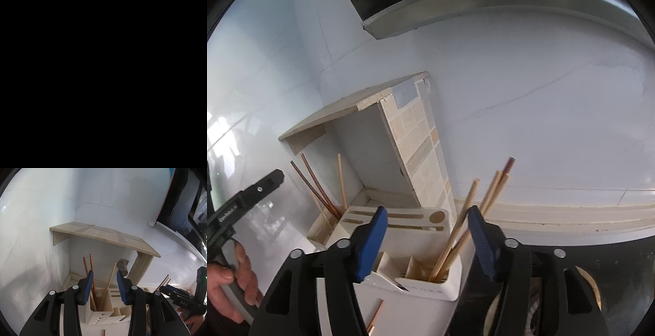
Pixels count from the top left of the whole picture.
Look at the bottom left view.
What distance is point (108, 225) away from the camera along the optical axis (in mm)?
285

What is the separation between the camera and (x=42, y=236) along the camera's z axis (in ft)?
0.47

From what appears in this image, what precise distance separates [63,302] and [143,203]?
355 millimetres

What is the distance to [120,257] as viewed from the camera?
0.34 m

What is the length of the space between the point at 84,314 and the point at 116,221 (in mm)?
398

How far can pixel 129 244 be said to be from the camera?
0.570 feet

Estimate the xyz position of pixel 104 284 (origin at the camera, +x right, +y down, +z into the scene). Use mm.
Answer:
(5, 168, 414)

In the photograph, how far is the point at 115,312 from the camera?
0.695 ft

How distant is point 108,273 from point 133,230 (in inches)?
9.17

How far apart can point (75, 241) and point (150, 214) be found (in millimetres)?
337

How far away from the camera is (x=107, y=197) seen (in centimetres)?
23.7

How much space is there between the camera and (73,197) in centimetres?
21.3

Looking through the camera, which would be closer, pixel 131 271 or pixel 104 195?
pixel 104 195

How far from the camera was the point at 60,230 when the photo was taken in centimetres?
16.1

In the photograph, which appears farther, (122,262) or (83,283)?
(122,262)

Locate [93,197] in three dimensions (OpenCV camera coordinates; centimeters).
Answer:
(-3.7, -20.9, 23.8)

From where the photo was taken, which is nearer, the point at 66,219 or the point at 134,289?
the point at 134,289
